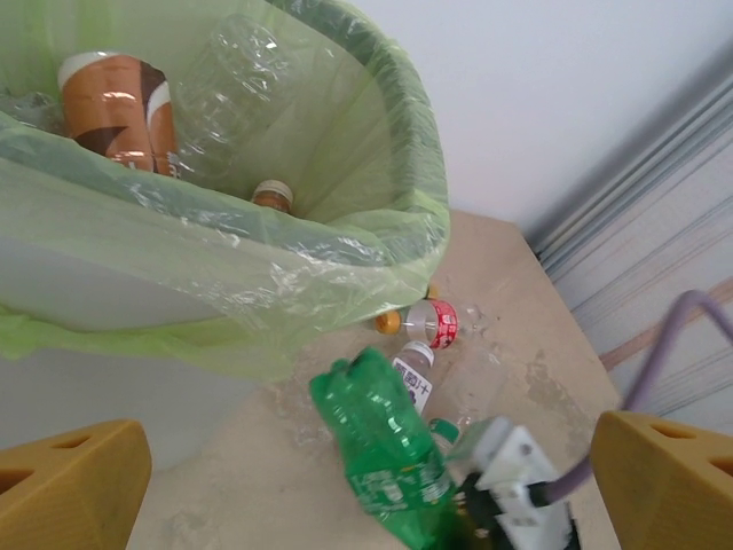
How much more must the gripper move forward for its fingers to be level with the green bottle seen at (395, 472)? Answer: 11.5 centimeters
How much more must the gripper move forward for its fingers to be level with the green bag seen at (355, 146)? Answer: 22.0 centimeters
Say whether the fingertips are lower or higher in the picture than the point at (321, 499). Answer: Higher
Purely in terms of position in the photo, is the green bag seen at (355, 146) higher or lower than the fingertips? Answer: Higher
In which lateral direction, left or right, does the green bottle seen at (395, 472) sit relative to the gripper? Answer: Right
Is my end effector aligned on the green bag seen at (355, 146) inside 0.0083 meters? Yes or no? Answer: No
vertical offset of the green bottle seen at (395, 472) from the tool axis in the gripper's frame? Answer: 14.9 centimeters down
